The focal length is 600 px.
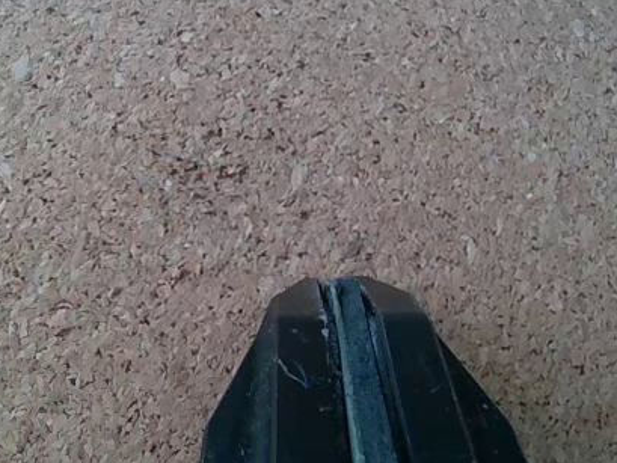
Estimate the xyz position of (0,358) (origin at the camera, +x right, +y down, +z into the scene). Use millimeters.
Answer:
(-53, 22, 99)

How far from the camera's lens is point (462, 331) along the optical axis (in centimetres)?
10.7

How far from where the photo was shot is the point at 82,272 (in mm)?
106

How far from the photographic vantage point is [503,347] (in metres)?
0.107

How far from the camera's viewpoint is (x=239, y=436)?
0.216ft

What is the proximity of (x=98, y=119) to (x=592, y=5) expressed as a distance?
0.366 ft

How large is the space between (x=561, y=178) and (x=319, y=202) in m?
0.049

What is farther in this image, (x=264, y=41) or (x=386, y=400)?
(x=264, y=41)

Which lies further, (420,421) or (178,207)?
(178,207)

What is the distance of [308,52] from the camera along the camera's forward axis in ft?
0.419

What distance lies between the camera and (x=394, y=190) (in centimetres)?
11.7

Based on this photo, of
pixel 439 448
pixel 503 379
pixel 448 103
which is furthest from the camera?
pixel 448 103

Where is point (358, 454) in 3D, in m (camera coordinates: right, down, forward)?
(0.005, 0.023, 0.061)

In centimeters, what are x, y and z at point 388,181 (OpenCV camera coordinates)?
(1.5, -1.0, 11.7)

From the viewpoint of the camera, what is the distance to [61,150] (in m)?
0.115

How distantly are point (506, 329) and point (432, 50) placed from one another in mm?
61

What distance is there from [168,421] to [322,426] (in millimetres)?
44

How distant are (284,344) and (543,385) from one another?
0.178 ft

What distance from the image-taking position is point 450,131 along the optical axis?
0.402ft

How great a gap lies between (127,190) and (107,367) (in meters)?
0.034

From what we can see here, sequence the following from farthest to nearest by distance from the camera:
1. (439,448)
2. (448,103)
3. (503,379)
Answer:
1. (448,103)
2. (503,379)
3. (439,448)

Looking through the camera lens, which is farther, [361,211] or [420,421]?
[361,211]

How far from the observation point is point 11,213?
10.9 centimetres
